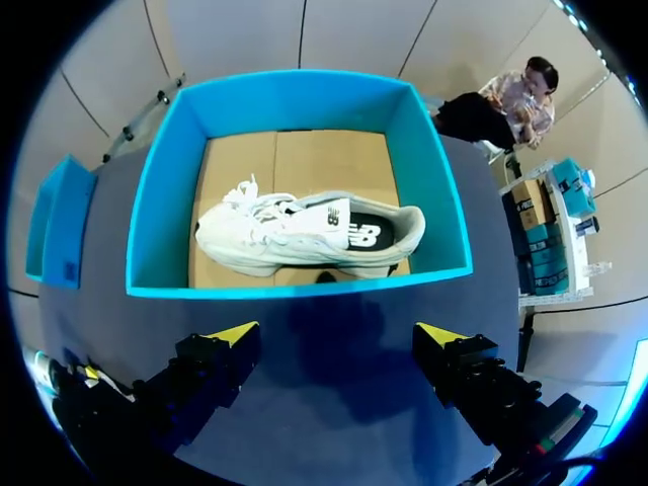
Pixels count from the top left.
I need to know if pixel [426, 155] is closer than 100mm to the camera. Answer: no
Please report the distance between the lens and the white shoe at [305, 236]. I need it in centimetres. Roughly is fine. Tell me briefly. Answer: Looking through the camera, the white shoe at [305, 236] is about 20cm away.
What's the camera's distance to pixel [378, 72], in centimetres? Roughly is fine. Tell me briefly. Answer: In camera coordinates, pixel [378, 72] has a depth of 126cm.
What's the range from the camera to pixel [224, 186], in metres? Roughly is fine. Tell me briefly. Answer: Pixel [224, 186] lies at roughly 0.31m from the camera.
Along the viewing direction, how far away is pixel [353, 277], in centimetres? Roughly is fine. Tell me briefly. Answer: Pixel [353, 277] sits 31cm from the camera.
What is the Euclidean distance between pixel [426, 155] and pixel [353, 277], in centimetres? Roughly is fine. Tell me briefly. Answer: The actual distance between pixel [426, 155] and pixel [353, 277] is close to 21cm.
